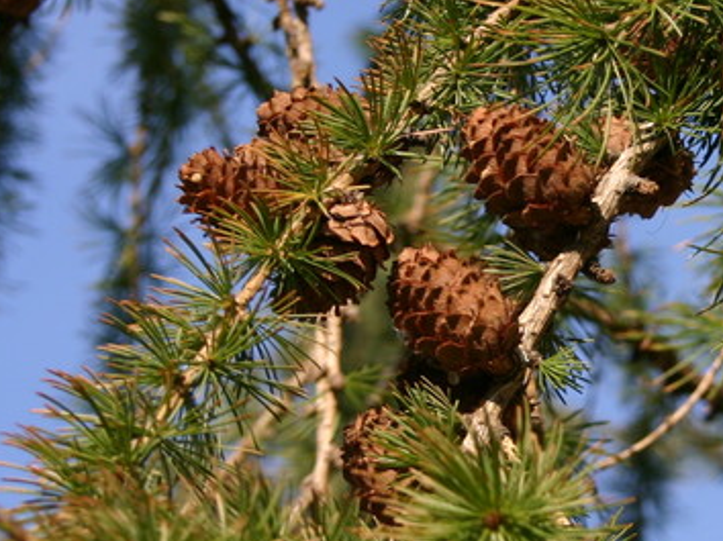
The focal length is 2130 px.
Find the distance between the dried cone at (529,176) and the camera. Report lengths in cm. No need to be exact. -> Approximately 39 cm
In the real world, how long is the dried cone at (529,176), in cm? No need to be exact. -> Approximately 3 cm
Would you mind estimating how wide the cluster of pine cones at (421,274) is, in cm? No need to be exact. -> Approximately 9 cm
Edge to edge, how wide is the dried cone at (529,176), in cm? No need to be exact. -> Approximately 2 cm
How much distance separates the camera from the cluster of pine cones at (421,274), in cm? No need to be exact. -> Approximately 38 cm
